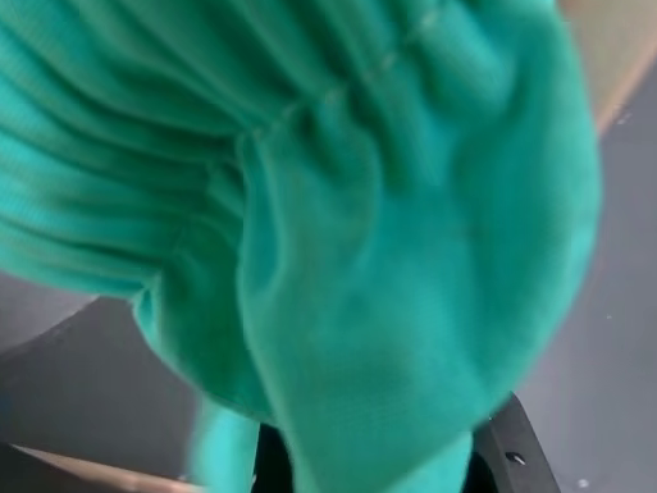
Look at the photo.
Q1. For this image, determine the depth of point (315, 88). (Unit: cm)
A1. Its depth is about 6.6cm.

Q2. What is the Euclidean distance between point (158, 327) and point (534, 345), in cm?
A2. approx 5.1cm

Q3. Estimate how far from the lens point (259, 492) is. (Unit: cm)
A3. Looks like 6.6cm.

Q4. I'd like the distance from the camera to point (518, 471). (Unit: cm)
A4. The camera is 6.9cm from point (518, 471).

